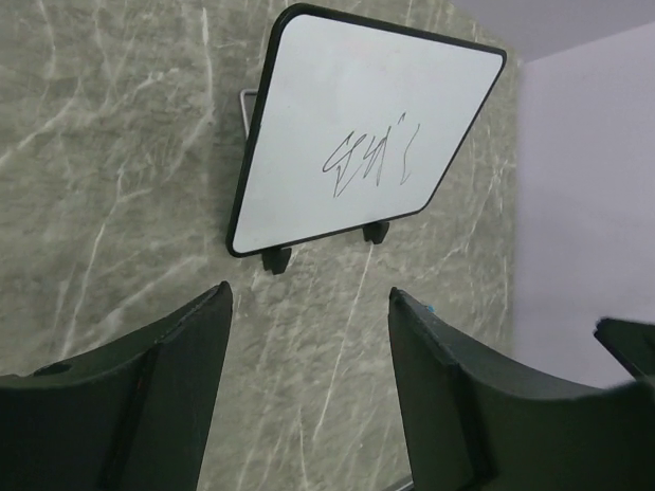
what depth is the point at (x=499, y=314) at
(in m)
0.760 meters
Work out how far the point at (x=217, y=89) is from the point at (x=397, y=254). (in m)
0.307 meters
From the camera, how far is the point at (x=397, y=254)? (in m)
0.558 meters
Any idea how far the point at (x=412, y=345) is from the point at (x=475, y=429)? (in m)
0.047 meters
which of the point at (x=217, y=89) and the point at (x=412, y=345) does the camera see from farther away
the point at (x=217, y=89)
